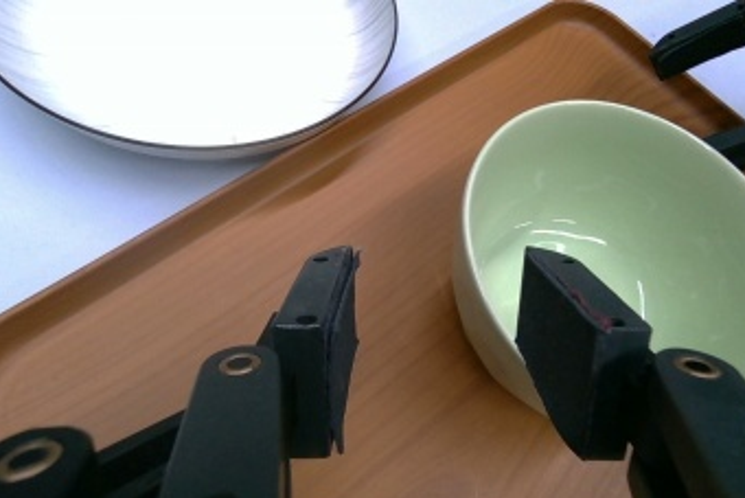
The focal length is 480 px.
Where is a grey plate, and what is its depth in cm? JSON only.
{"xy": [196, 80], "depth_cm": 22.0}
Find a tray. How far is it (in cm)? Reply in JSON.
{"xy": [84, 360], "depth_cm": 16.4}
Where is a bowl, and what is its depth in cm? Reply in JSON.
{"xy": [599, 185], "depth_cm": 19.9}
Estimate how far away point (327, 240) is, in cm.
20.3
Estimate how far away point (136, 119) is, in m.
0.203
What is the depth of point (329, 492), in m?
0.163
